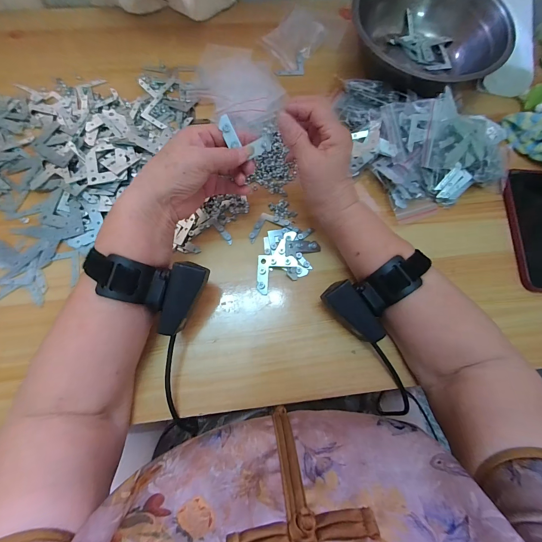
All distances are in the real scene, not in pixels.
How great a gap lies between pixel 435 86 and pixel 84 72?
49.1cm

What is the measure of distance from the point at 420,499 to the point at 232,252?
270 mm

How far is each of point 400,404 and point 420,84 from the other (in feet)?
1.31

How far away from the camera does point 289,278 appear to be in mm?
333

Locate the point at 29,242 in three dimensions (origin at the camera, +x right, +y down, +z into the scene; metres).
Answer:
(-0.286, -0.034, 0.338)

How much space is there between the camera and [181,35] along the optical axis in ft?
1.43

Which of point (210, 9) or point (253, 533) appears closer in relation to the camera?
point (253, 533)

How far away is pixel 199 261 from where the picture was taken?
0.34 m

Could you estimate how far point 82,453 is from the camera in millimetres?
209

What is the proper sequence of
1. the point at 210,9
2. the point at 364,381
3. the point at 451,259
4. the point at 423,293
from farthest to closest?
the point at 210,9, the point at 451,259, the point at 364,381, the point at 423,293

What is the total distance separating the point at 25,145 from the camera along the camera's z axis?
37.4 cm

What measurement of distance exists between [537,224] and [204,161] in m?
0.49

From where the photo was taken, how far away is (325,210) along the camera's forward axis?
11.40 inches

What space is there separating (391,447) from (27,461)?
0.821 ft

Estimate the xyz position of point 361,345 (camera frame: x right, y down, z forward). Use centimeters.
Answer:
(10.1, 8.2, 31.5)

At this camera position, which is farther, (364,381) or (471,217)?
(471,217)

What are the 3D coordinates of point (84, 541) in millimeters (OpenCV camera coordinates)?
(-111, 161, 170)

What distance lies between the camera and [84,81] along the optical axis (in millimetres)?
413

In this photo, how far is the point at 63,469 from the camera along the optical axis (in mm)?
196

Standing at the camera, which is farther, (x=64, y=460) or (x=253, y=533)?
(x=64, y=460)

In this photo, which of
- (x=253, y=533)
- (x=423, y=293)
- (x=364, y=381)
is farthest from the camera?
(x=364, y=381)

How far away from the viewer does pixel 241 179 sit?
291 mm

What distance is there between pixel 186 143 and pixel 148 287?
13.4 centimetres
